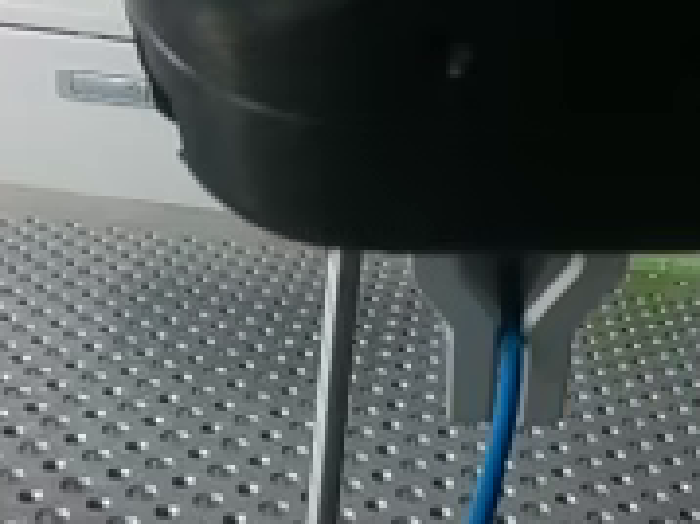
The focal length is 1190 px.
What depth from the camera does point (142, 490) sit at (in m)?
0.360

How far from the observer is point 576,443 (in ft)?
1.368

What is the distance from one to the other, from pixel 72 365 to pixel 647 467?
0.214 metres

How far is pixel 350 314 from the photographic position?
0.267 metres

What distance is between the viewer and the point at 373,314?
53.2 cm

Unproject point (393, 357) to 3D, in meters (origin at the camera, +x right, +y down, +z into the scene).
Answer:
(0.018, 0.039, 0.484)

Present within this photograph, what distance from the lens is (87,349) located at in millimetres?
463

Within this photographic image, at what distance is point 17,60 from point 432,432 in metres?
0.824

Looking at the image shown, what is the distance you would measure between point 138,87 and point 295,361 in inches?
27.80

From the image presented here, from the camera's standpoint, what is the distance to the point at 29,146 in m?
1.148

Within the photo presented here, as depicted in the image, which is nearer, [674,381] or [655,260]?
[674,381]

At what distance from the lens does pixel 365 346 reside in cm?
49.2

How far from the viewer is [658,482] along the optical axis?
39.2cm

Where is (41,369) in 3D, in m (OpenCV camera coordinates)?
(-0.113, 0.040, 0.441)

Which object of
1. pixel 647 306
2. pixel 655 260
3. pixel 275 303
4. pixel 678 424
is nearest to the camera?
pixel 678 424

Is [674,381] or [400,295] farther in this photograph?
[400,295]

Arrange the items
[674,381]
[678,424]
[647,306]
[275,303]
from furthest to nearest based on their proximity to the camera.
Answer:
[647,306]
[275,303]
[674,381]
[678,424]

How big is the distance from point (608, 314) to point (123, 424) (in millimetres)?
260

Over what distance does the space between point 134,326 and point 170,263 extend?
0.088 meters

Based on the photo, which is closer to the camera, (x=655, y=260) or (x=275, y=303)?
(x=275, y=303)

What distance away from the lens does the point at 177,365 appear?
1.493 feet

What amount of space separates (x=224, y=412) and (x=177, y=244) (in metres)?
0.203

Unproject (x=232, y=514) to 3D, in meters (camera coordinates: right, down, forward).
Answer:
(-0.035, 0.074, 0.348)
